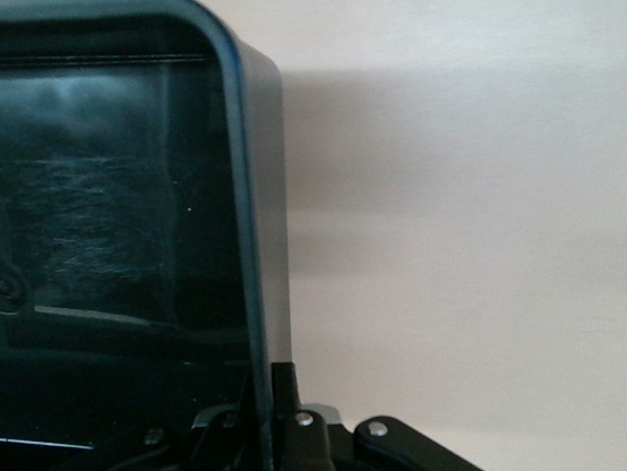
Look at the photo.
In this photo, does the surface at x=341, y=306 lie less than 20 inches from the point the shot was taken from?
Yes
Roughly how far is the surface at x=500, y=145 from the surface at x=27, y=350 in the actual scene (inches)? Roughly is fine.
~12 inches
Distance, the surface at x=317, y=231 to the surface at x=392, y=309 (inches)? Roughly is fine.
~3 inches
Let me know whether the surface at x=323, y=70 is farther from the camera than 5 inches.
Yes
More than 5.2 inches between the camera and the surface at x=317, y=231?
Yes
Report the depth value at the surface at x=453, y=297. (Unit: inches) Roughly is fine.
~12 inches
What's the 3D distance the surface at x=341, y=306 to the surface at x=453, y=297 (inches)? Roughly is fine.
~3 inches
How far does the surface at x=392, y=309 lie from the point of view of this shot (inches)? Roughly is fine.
~12 inches
